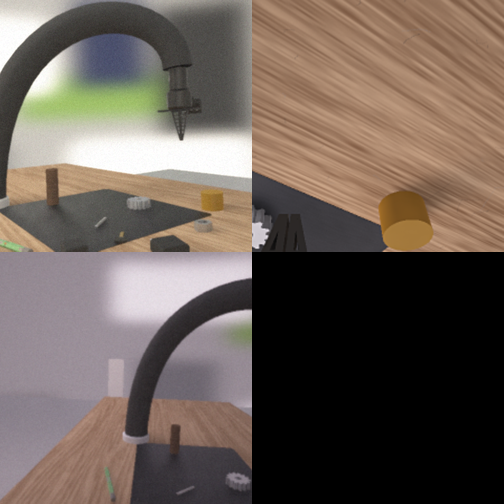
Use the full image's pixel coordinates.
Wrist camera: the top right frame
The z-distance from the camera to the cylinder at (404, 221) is 0.281m.
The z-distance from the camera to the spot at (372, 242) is 0.348m.
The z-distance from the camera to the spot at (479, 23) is 0.228m.
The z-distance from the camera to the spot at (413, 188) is 0.308m.
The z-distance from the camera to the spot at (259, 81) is 0.228m.
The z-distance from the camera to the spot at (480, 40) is 0.236m.
